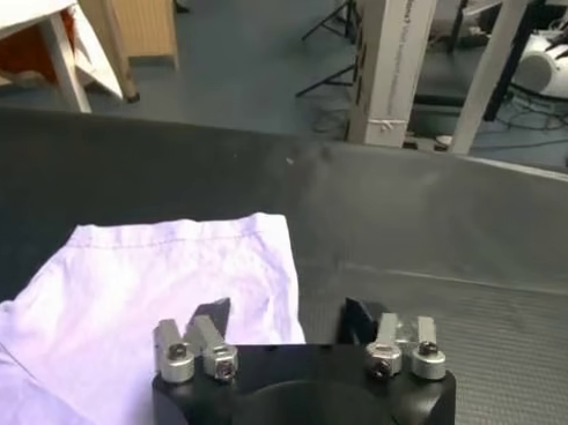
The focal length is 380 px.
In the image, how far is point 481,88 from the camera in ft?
3.726

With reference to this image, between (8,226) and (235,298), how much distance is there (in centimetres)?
18.1

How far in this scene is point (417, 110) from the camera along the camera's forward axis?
205.0 cm

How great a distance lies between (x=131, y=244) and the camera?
0.846 ft

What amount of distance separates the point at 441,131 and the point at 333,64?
3.232 ft

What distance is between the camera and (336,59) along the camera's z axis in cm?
260.0

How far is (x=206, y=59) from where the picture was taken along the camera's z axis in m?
2.577

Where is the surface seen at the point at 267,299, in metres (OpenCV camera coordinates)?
(-0.010, 0.053, 0.228)

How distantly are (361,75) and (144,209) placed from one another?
46.35 inches

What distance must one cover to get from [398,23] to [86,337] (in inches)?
36.93

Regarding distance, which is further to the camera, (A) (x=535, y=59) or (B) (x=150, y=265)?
(A) (x=535, y=59)

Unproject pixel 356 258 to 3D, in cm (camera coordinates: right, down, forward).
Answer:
(4.8, 3.1, 25.5)

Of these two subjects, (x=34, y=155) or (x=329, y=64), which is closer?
(x=34, y=155)

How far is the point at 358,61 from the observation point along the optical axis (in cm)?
149.7

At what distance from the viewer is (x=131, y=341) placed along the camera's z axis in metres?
0.206

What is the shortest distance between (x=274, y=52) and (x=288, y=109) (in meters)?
0.837

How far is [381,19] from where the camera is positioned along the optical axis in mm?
934

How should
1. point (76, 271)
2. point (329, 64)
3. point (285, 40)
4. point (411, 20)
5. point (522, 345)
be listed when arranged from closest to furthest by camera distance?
point (522, 345), point (76, 271), point (411, 20), point (329, 64), point (285, 40)

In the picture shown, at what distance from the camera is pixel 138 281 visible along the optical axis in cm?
23.6

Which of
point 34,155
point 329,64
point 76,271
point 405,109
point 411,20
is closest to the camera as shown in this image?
point 76,271

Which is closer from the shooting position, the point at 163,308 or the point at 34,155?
the point at 163,308

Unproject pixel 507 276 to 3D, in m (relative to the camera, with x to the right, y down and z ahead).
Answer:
(0.143, 0.041, 0.247)

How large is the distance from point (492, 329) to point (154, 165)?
276mm
